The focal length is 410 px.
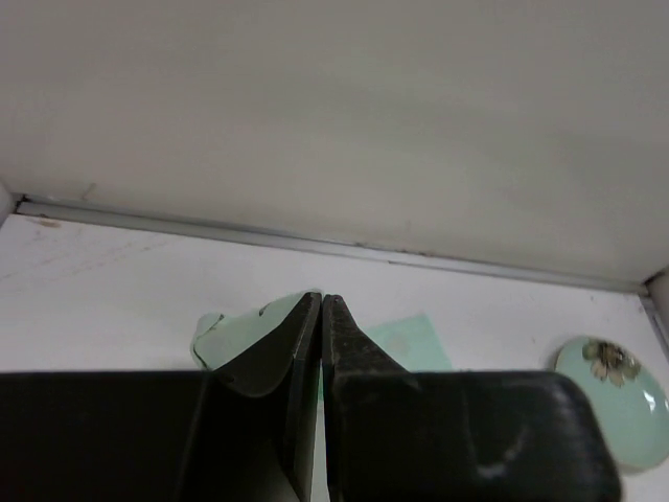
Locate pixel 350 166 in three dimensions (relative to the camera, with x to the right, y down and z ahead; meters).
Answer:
(0.019, -0.126, 0.572)

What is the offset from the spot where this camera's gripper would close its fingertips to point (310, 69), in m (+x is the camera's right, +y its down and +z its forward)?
(-0.024, -0.224, 0.302)

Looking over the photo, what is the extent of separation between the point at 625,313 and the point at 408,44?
0.656 metres

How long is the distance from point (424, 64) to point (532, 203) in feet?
1.007

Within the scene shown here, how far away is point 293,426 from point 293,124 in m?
0.484

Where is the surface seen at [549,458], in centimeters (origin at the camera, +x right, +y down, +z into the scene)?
(1.6, 1.5, 3.0)

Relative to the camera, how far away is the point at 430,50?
433mm

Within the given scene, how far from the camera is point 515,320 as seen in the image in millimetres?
690

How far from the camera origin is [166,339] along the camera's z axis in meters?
0.548

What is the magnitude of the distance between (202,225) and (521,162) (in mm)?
490

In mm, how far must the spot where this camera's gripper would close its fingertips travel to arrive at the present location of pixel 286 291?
486

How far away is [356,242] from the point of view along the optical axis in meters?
0.710

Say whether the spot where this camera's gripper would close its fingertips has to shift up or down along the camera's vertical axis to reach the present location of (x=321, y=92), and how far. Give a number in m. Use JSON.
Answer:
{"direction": "up", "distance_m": 0.207}

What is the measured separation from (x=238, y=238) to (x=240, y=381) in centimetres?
60.9

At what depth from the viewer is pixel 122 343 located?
0.533 meters

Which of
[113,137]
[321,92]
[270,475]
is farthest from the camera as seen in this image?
[113,137]

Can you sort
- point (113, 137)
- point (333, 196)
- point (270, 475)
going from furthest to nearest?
point (333, 196)
point (113, 137)
point (270, 475)

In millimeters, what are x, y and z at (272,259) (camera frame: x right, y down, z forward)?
(-104, 5, 654)

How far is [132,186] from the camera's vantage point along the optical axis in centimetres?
60.5

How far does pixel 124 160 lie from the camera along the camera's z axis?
22.15 inches

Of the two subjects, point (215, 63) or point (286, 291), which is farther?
point (286, 291)

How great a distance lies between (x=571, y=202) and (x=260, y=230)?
49.4cm

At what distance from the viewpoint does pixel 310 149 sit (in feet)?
1.790

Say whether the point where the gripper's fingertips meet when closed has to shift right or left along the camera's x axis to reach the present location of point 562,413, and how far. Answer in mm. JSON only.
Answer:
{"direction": "right", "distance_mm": 23}

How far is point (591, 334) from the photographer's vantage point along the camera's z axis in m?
0.709

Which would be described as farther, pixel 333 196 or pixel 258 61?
pixel 333 196

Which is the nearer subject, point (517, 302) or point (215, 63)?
point (215, 63)
